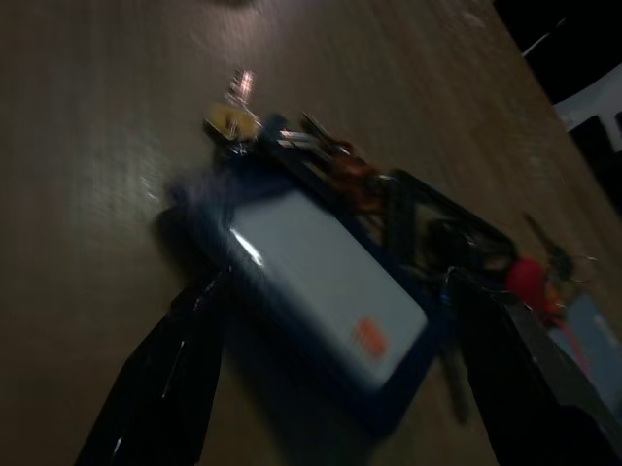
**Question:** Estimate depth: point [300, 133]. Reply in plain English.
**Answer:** From the lens, point [300, 133] is about 7.5 inches away.

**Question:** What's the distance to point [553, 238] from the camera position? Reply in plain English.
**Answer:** Point [553, 238] lies at roughly 11.5 inches from the camera.

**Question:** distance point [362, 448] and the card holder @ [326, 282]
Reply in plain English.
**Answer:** The distance from point [362, 448] to the card holder @ [326, 282] is 2.4 inches.

